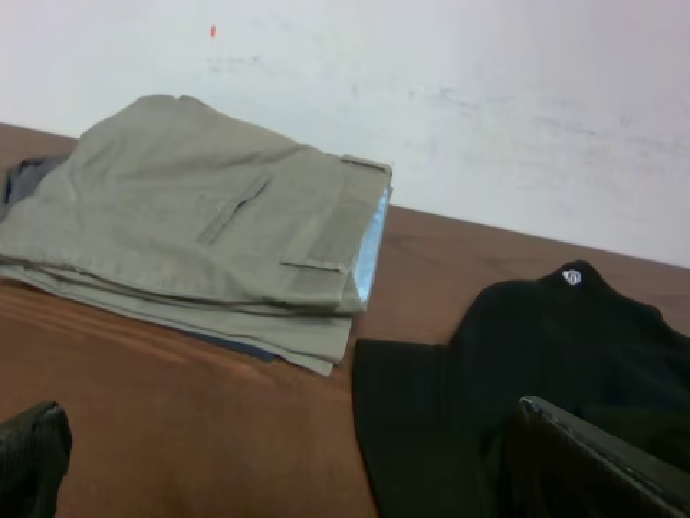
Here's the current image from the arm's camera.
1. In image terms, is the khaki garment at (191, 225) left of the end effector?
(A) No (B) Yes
B
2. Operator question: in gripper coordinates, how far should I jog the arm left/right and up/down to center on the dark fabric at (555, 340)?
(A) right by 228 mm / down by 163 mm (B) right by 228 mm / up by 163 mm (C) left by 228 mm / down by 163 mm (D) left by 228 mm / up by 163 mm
A
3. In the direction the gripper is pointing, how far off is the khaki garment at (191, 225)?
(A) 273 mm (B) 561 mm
A
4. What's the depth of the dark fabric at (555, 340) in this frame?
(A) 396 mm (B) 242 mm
A
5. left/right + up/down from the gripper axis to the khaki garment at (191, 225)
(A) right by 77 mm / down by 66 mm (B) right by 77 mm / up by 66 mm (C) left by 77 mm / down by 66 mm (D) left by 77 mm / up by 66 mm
C
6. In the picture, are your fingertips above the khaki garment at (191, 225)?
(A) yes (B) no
B
